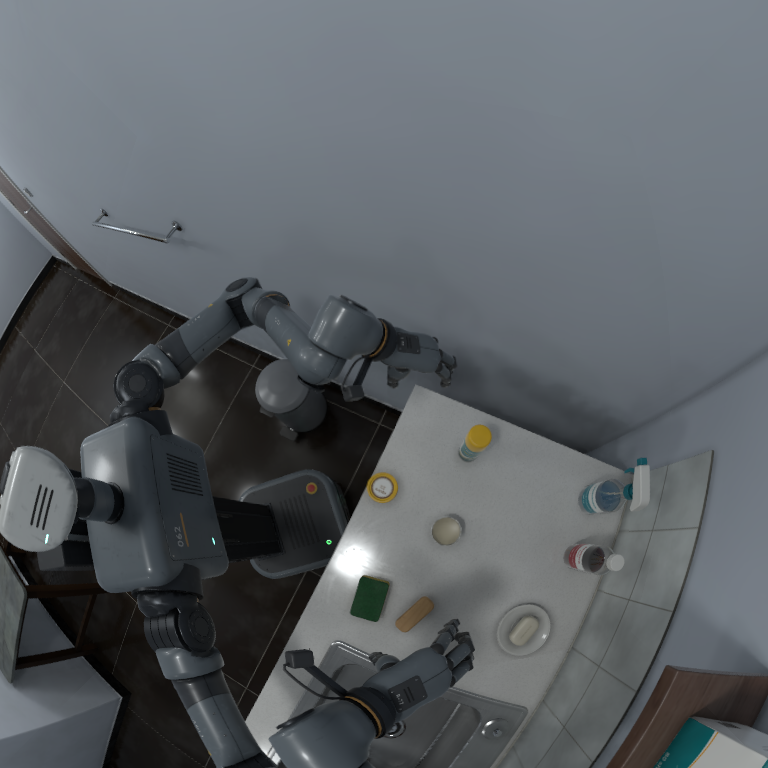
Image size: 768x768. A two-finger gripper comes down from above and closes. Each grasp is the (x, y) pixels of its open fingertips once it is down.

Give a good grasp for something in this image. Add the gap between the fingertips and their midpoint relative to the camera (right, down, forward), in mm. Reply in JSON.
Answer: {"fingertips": [[379, 469], [386, 506]], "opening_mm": 86, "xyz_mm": [-2, 235, 805]}

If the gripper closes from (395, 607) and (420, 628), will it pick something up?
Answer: Yes

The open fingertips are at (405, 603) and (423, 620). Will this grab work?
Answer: Yes

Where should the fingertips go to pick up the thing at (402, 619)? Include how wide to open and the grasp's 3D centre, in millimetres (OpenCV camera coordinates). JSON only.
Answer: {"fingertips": [[407, 598], [423, 624]], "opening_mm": 73, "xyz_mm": [68, 496, 689]}

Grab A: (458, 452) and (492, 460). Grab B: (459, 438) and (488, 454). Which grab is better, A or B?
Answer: B

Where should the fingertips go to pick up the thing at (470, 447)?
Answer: [[464, 430], [490, 449]]

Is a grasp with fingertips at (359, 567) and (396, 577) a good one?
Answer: No

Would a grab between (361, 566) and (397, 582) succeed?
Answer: No

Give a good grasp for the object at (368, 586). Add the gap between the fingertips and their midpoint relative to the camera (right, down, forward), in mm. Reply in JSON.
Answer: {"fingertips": [[352, 591], [389, 602]], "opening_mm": 85, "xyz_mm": [-30, 468, 709]}

